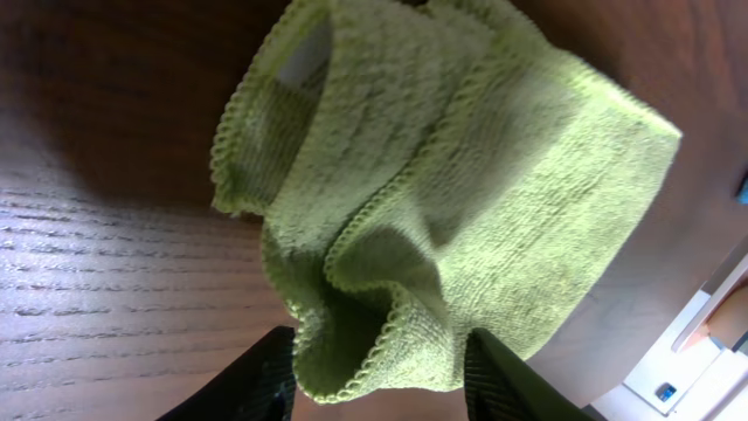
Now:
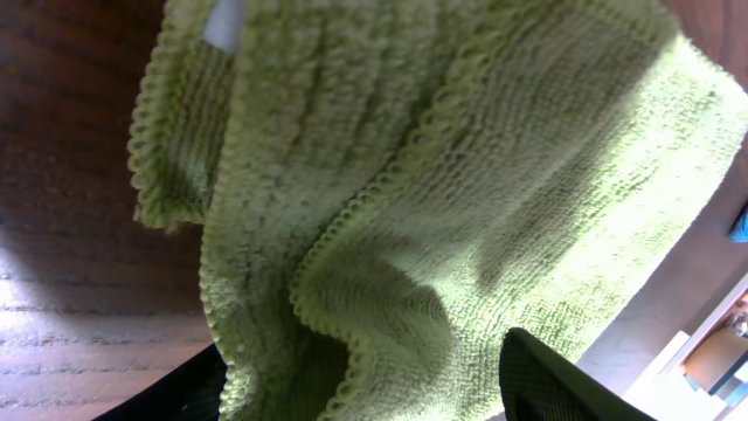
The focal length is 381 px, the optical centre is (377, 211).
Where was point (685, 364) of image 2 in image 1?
[707, 323]
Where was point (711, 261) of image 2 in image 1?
[722, 222]
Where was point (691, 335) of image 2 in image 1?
[711, 294]
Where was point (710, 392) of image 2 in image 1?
[733, 349]
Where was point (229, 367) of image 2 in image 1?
moved
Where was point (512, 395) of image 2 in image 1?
on the gripper
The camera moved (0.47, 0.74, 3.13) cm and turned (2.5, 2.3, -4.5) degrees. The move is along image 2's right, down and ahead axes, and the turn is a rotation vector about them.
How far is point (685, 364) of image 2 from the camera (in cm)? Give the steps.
In image 1: (707, 323)
Lens distortion: small
With the camera's turn undone = (707, 323) rotated by (-2.5, -2.3, 4.5) degrees = (676, 362)
Parallax in x = 676 - 685 = -9 px, too small to triangulate
Estimated depth ≈ 93.3 cm
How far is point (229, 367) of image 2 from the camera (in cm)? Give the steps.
In image 1: it moved, so can't triangulate
Estimated depth ≈ 7.5 cm
